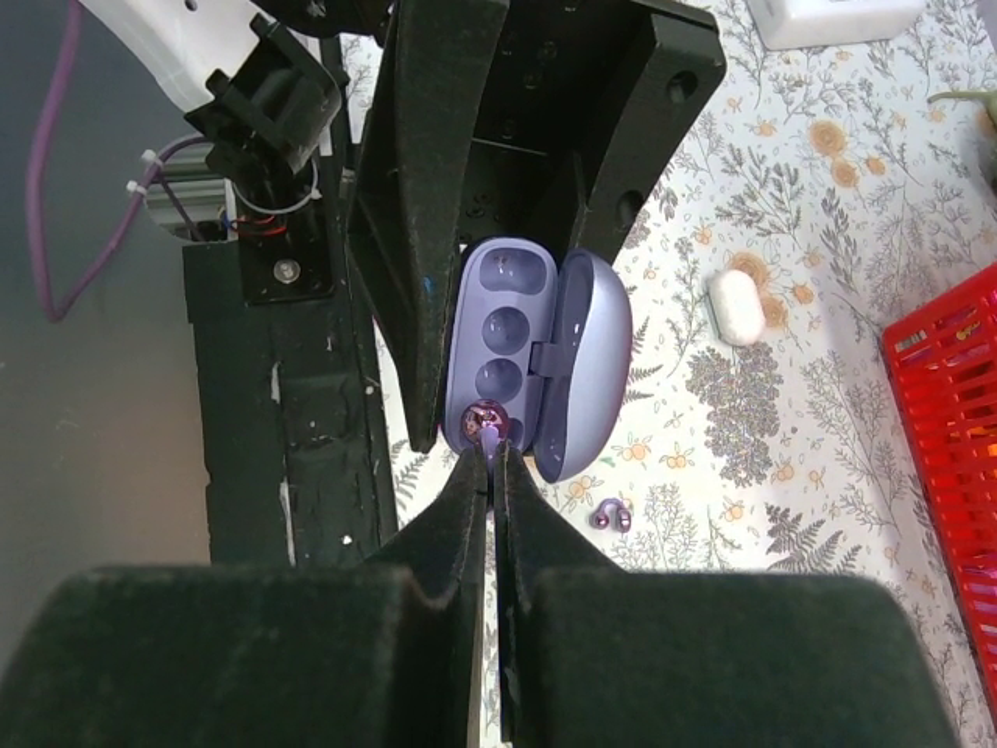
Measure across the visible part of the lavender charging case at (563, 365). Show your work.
True size ≈ 4.7 cm
Edges: (452, 345), (627, 377)
Size in pixels = √((627 − 452)² + (377 − 345)²) = 178 px
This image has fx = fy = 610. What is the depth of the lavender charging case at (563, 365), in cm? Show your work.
Depth = focal length × true size ÷ size in pixels = 610 × 4.7 ÷ 178 = 16.1 cm
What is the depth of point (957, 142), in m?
0.63
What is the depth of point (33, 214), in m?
0.46
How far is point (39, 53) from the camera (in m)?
0.50
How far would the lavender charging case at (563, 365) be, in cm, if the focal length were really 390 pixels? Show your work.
Depth = focal length × true size ÷ size in pixels = 390 × 4.7 ÷ 178 = 10.3 cm
